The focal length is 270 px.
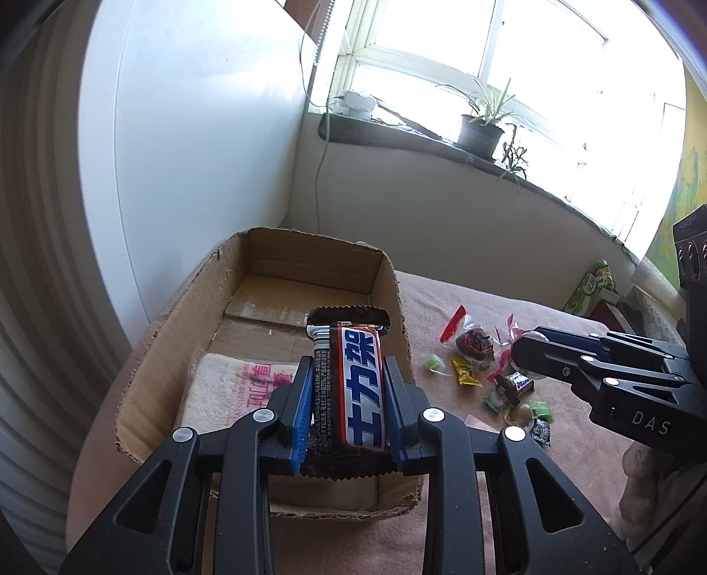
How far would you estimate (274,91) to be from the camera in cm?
38.1

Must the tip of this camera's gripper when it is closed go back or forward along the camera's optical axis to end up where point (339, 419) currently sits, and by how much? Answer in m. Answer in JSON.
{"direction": "back", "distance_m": 0.036}

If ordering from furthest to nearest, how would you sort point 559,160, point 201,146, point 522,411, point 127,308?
point 559,160 → point 201,146 → point 522,411 → point 127,308

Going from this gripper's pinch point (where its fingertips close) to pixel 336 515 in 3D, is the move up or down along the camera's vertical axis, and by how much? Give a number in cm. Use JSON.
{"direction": "down", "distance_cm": 6.6}

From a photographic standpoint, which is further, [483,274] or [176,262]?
[483,274]

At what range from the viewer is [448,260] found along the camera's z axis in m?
0.829

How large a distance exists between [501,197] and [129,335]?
2.951ft

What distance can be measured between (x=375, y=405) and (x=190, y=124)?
298mm

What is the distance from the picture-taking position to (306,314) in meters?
0.279

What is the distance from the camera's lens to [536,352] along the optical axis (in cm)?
12.4

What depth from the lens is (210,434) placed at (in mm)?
70

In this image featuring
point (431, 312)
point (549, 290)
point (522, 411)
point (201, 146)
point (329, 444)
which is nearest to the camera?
point (329, 444)

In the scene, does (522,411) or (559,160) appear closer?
(522,411)

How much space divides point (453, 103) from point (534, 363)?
5.030 feet

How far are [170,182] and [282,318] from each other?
18.3 cm

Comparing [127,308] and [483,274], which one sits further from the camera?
[483,274]

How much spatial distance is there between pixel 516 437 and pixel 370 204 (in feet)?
2.437

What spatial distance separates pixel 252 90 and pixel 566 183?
1934 mm

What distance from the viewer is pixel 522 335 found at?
0.139m

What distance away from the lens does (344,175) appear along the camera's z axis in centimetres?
70.2

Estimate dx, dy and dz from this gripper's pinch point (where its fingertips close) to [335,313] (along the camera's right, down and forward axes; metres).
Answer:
(-0.006, -0.025, 0.004)

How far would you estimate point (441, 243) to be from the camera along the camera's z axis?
0.796m

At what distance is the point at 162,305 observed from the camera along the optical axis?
248 millimetres

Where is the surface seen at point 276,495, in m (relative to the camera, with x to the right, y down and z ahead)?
(-0.046, 0.129, 0.136)

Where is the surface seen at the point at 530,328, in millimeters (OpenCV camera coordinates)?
(285, 54, 357)

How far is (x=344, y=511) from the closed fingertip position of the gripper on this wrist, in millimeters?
106

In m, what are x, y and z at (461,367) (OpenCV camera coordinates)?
(0.119, 0.077, 0.262)
